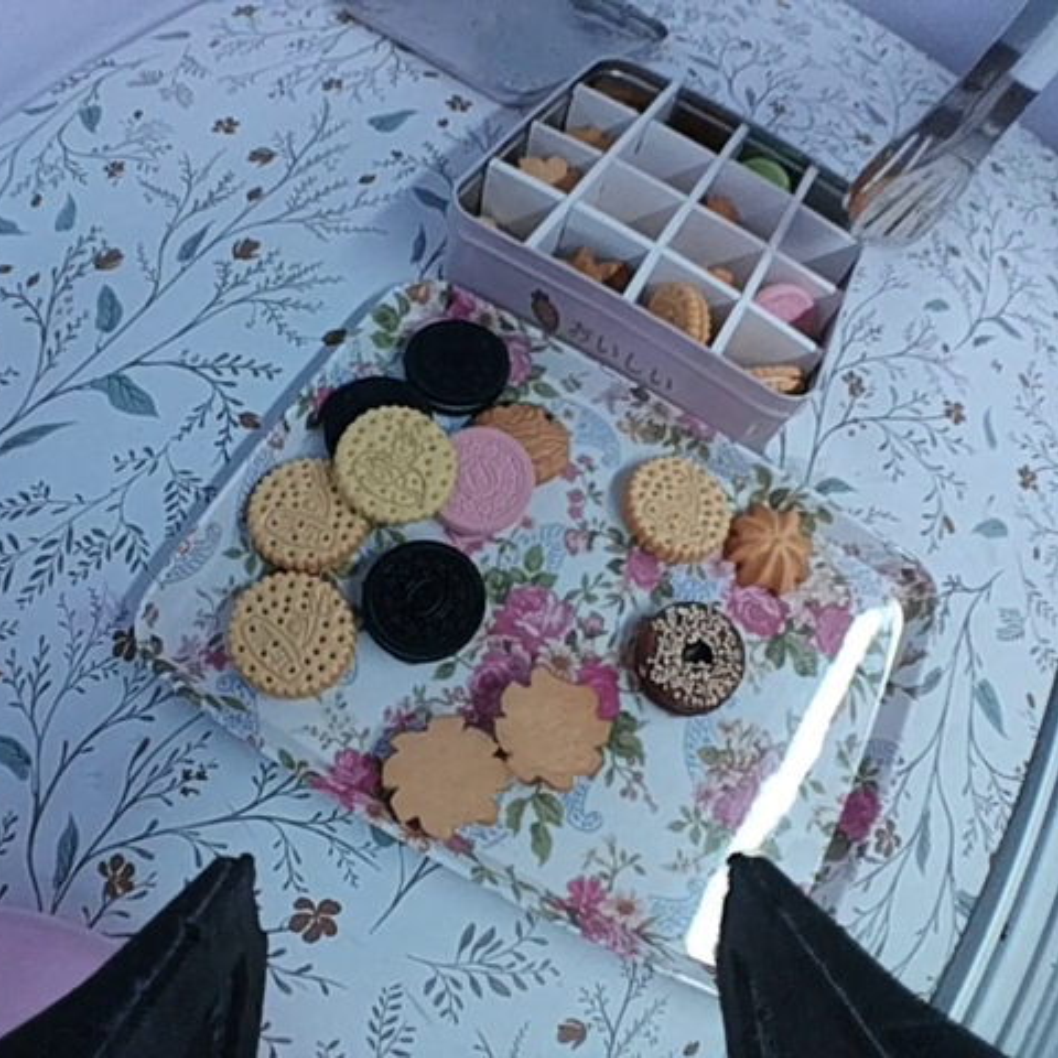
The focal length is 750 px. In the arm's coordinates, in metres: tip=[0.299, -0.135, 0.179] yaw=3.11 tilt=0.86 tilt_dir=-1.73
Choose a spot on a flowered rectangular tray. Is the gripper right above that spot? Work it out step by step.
Flowered rectangular tray: at (616, 858)
Spot straight below the gripper: (425, 853)
Error right in the image ≈ 0.072 m
Error up in the image ≈ -0.004 m
Image right, in the arm's axes = (cos(yaw), sin(yaw)) = (cos(3.11), sin(3.11)) = (-1.000, 0.032)
Image up, in the arm's axes = (-sin(yaw), cos(yaw)) = (-0.032, -1.000)
Move = error right × image right + error up × image up = 0.072 × (-1.000, 0.032) + (-0.004) × (-0.032, -1.000) = (-0.072, 0.006) m
Target = tip + move = (0.299, -0.135) + (-0.072, 0.006) = (0.227, -0.129) m
Distance to move = √((-0.072)² + 0.006²) = 0.072 m
Lined up (within 0.02 m)? 0.072 ≥ 0.02, so no
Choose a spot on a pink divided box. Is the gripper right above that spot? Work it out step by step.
Pink divided box: at (635, 208)
Spot straight below the gripper: (425, 853)
Error right in the image ≈ 0.094 m
Error up in the image ≈ 0.289 m
Image right, in the arm's axes = (cos(yaw), sin(yaw)) = (cos(3.11), sin(3.11)) = (-1.000, 0.032)
Image up, in the arm's axes = (-sin(yaw), cos(yaw)) = (-0.032, -1.000)
Move = error right × image right + error up × image up = 0.094 × (-1.000, 0.032) + 0.289 × (-0.032, -1.000) = (-0.103, -0.286) m
Target = tip + move = (0.299, -0.135) + (-0.103, -0.286) = (0.196, -0.421) m
Distance to move = √((-0.103)² + (-0.286)²) = 0.304 m
Lined up (within 0.02 m)? 0.304 ≥ 0.02, so no
